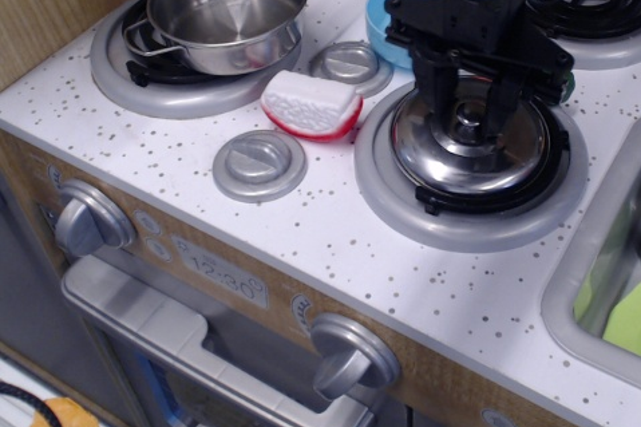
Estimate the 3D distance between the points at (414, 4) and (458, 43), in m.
0.035
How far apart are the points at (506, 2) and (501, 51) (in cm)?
2.9
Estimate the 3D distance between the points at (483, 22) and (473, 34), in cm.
1.2
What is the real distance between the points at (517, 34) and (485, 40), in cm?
2.2
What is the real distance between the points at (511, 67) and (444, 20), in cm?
4.6
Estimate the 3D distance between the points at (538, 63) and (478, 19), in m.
0.038
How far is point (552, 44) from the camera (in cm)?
40.9
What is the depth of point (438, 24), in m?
0.416
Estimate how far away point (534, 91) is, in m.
0.423
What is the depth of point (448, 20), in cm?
40.1
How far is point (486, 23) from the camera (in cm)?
39.0
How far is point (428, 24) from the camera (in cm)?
41.6
